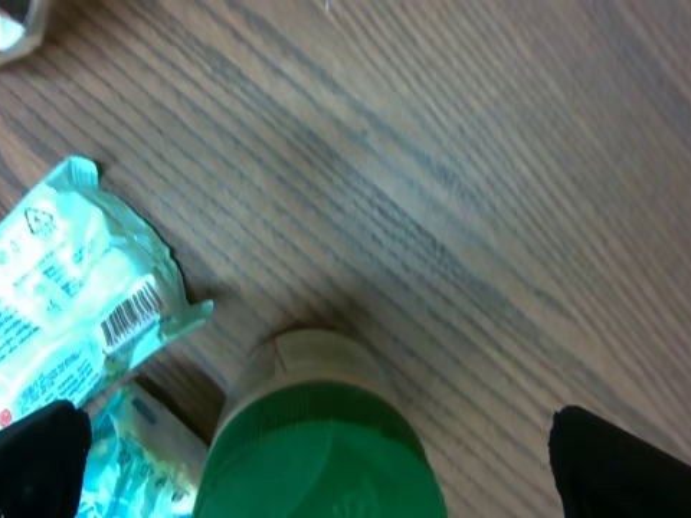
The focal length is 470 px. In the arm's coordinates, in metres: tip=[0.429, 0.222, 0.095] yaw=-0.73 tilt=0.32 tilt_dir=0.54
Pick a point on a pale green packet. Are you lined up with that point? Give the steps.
Pale green packet: at (59, 304)
Spot straight below the gripper: (315, 362)
Gap right in the picture ≈ -0.089 m
Gap up in the picture ≈ 0.008 m
Picture right, in the arm's axes = (cos(yaw), sin(yaw)) = (cos(-0.73), sin(-0.73)) = (0.745, -0.667)
Picture up, in the arm's axes = (-sin(yaw), cos(yaw)) = (0.667, 0.745)
Move = gap right × picture right + gap up × picture up = -0.089 × (0.745, -0.667) + 0.008 × (0.667, 0.745) = (-0.061, 0.065) m
New position = tip + move = (0.429, 0.222) + (-0.061, 0.065) = (0.368, 0.287) m
Length of the move = √((-0.061)² + 0.065²) = 0.089 m
Lined up (within 0.02 m)? 0.089 ≥ 0.02, so no
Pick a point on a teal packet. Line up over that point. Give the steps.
Teal packet: at (146, 459)
Spot straight below the gripper: (315, 362)
Gap right in the picture ≈ -0.058 m
Gap up in the picture ≈ -0.045 m
Picture right, in the arm's axes = (cos(yaw), sin(yaw)) = (cos(-0.73), sin(-0.73)) = (0.745, -0.667)
Picture up, in the arm's axes = (-sin(yaw), cos(yaw)) = (0.667, 0.745)
Move = gap right × picture right + gap up × picture up = -0.058 × (0.745, -0.667) + (-0.045) × (0.667, 0.745) = (-0.073, 0.005) m
New position = tip + move = (0.429, 0.222) + (-0.073, 0.005) = (0.356, 0.227) m
Length of the move = √((-0.073)² + 0.005²) = 0.073 m
Lined up already (within 0.02 m)? 0.073 ≥ 0.02, so no
